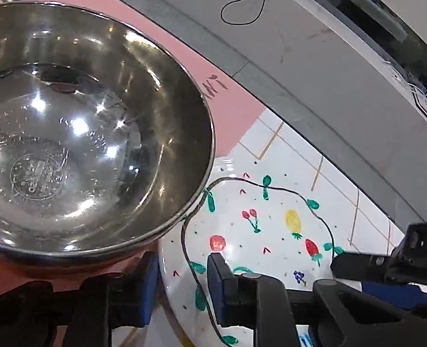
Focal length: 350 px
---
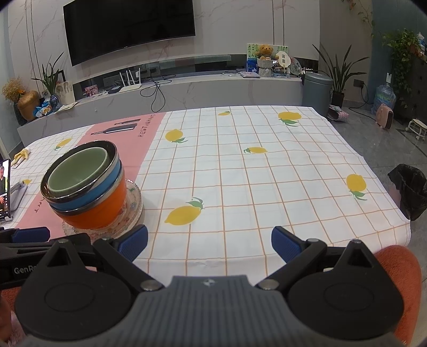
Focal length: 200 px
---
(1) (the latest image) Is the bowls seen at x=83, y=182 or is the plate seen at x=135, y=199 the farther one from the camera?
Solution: The plate
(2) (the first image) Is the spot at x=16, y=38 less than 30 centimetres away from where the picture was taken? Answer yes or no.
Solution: Yes
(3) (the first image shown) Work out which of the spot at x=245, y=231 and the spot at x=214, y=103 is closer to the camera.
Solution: The spot at x=245, y=231
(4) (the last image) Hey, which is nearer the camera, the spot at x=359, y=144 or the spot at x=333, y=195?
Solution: The spot at x=333, y=195
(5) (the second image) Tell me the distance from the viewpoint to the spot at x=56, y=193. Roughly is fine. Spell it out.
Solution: Eighteen centimetres
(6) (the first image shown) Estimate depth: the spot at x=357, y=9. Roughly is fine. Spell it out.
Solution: One hundred twenty-one centimetres
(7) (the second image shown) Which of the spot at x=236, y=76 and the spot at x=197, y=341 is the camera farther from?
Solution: The spot at x=236, y=76
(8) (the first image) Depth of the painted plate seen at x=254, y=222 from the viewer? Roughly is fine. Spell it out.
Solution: Twenty-one centimetres
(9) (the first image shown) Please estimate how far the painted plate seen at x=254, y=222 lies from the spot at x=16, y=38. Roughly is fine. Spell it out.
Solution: Seventeen centimetres
